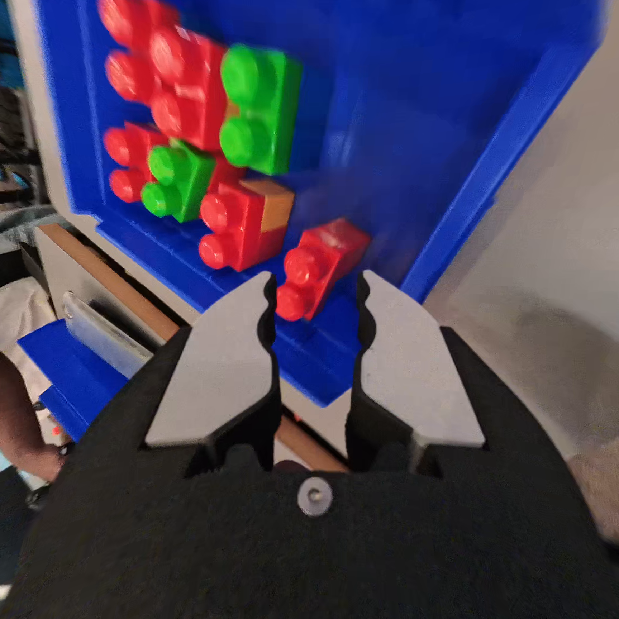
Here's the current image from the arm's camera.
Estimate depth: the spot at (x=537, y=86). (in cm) 11.0 cm
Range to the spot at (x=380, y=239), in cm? 22.4 cm
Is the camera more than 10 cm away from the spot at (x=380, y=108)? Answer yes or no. yes
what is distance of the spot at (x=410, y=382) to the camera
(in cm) 7.4 cm
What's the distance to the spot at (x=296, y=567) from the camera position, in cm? 4.3 cm
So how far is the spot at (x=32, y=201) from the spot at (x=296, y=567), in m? 3.102 m
